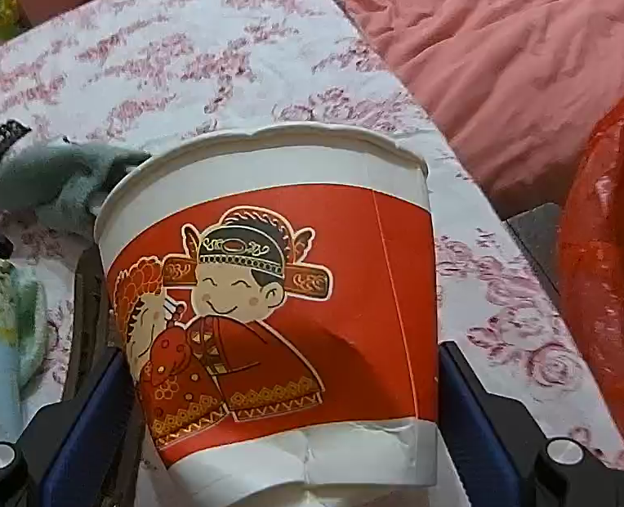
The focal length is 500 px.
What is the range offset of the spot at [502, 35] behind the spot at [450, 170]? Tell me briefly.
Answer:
Just about 45.9 cm.
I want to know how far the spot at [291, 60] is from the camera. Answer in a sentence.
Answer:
I'd say 25.1 cm.
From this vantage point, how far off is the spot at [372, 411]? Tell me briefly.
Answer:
Looks like 8.7 cm.
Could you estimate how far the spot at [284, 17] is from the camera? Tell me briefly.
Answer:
Around 28.4 cm.
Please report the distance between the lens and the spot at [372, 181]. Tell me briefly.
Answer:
Roughly 10.9 cm.
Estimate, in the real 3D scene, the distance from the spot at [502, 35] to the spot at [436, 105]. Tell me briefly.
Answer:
Estimated: 19.6 cm.
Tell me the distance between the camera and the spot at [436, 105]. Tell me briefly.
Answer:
Maybe 58.2 cm.
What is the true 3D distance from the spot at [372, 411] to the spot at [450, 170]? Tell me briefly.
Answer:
12.6 cm or so.
